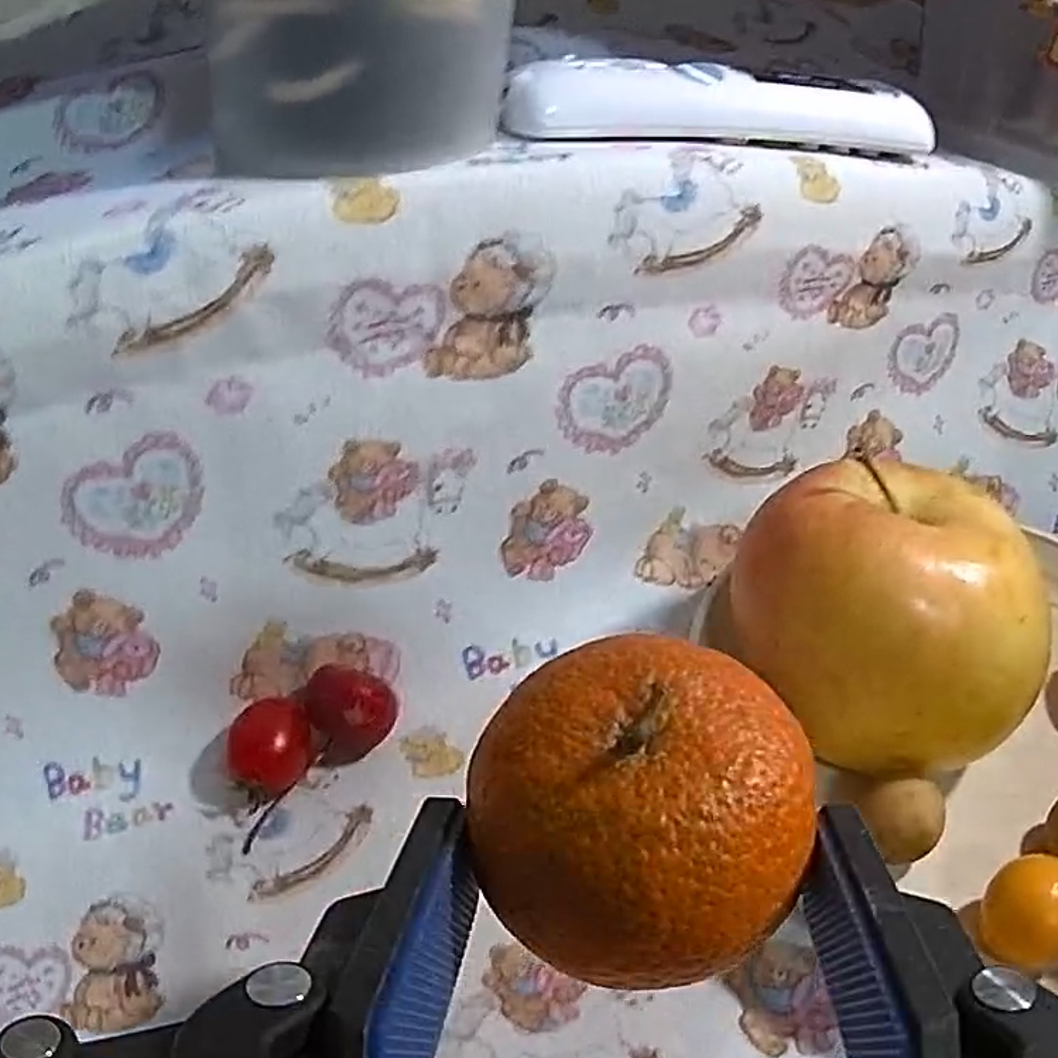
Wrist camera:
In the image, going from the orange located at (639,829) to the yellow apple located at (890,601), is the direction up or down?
up
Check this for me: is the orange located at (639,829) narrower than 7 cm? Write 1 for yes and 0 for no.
1
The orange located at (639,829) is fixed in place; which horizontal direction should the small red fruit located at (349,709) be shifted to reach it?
right
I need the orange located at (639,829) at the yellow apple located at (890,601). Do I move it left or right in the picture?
right
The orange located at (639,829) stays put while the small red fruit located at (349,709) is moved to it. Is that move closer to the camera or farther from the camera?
closer
